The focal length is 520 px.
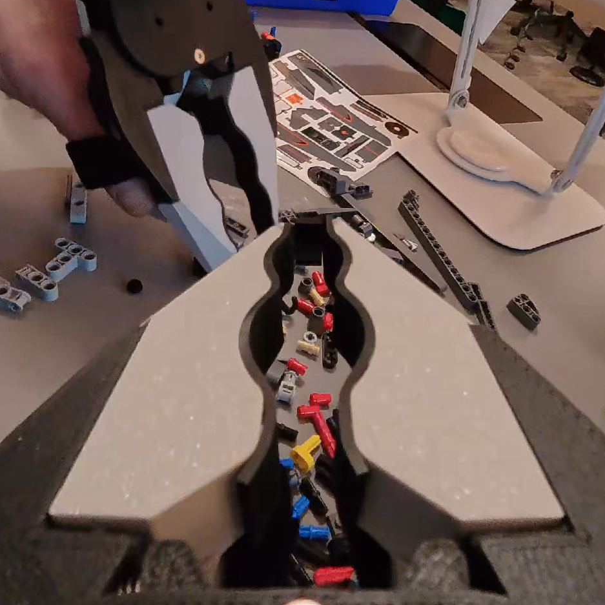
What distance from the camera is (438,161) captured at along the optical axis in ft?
1.488

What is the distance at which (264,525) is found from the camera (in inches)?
8.25

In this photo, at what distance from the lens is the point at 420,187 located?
0.422 meters

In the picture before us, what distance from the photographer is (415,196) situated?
39.5cm

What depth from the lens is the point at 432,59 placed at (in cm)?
63.9

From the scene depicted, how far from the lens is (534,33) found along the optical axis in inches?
154.46

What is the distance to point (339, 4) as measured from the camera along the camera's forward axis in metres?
0.655
